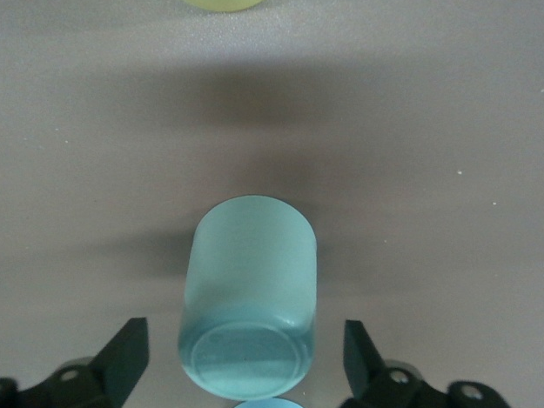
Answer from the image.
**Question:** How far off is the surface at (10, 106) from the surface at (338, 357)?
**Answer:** 0.259 m

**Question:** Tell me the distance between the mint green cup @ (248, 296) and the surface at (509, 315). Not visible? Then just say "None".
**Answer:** 0.210 m

